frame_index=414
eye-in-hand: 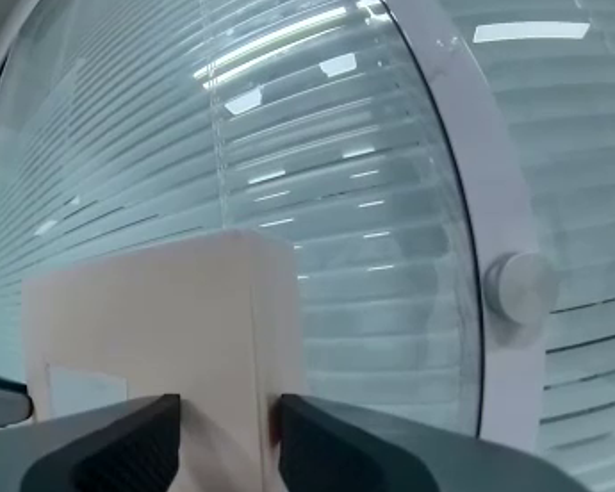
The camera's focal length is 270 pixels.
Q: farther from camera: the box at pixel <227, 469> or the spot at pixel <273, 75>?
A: The spot at pixel <273, 75>
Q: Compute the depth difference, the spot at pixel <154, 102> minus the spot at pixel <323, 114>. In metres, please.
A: 0.053m
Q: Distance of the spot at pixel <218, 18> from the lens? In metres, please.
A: 0.222m
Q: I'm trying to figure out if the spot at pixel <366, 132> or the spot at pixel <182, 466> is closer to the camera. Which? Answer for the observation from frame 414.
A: The spot at pixel <182, 466>
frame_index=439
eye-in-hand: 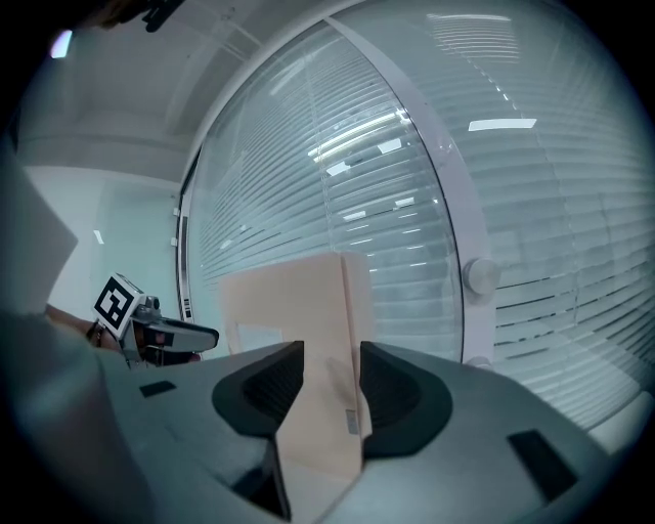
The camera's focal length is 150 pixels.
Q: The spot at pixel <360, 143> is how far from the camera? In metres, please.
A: 0.196m
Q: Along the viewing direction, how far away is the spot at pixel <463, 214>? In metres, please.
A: 0.115m
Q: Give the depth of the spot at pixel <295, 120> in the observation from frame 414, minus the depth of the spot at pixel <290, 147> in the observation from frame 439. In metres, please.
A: -0.093m
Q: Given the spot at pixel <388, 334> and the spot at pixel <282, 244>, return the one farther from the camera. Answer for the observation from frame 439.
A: The spot at pixel <282, 244>
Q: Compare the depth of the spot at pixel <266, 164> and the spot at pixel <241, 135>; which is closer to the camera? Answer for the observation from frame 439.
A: The spot at pixel <266, 164>
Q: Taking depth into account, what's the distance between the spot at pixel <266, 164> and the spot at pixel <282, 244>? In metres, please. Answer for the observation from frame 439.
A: 0.221m
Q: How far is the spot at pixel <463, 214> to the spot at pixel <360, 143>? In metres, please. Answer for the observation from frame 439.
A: 0.176m
